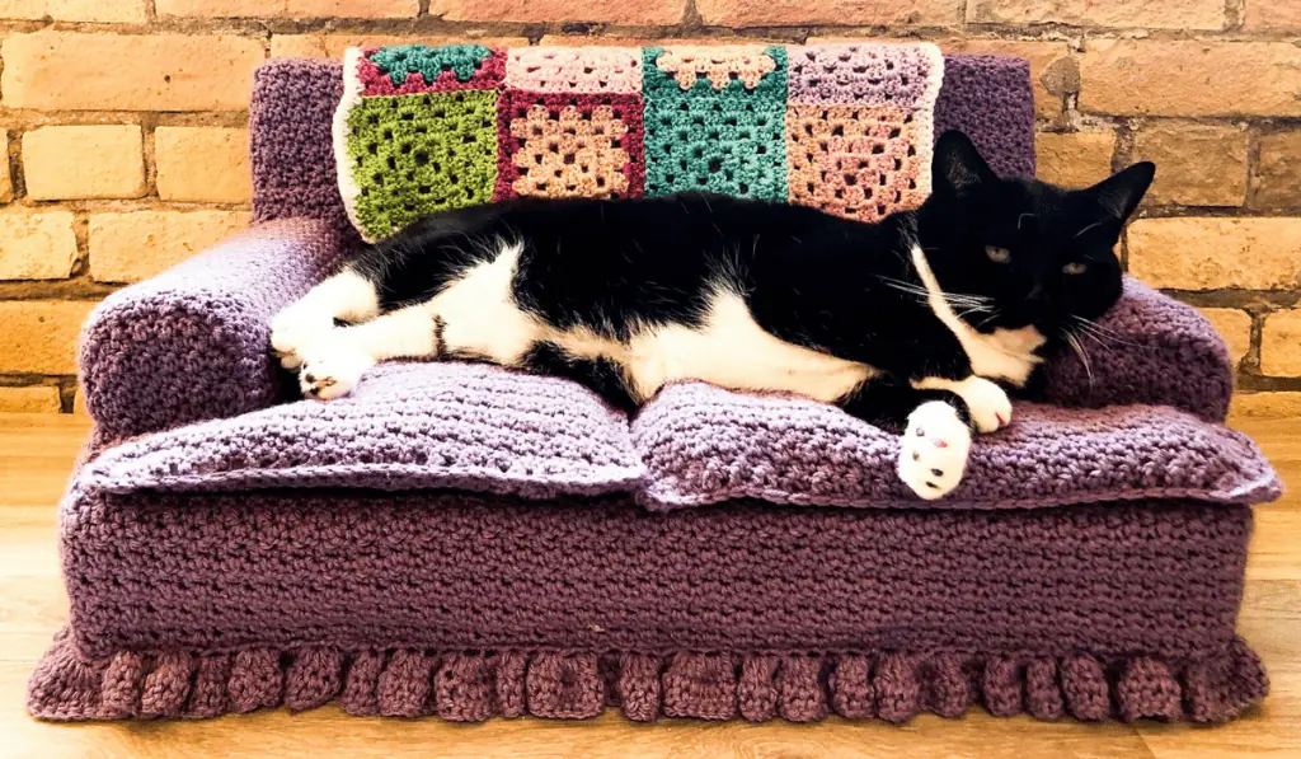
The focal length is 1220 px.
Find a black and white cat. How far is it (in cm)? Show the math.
Position in the image: (746, 301)
Opposite edges: (277, 321), (1117, 287)
Span in pixels = √((1117 − 277)² + (321 − 287)²) = 841 px
Actual span ≈ 58.1 cm
Distance from the camera = focal length × actual span / span in pixels = 1220 × 58.1 / 841 = 84.3 cm
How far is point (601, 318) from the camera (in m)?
0.88
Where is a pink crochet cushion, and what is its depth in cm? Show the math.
Position in the image: (996, 472)
Opposite edges: (633, 440), (1272, 472)
Span in pixels = √((1272 − 633)² + (472 − 440)²) = 640 px
Actual span ≈ 36.7 cm
Distance from the camera = focal length × actual span / span in pixels = 1220 × 36.7 / 640 = 70.0 cm
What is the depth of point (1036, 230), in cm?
78.8
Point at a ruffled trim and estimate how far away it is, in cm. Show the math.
Position in the image: (638, 687)
Opposite edges: (37, 687), (1266, 687)
Span in pixels = 1266 − 37 = 1229 px
Actual span ≈ 71.6 cm
Distance from the camera = focal length × actual span / span in pixels = 1220 × 71.6 / 1229 = 71.1 cm
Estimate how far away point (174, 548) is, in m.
0.69
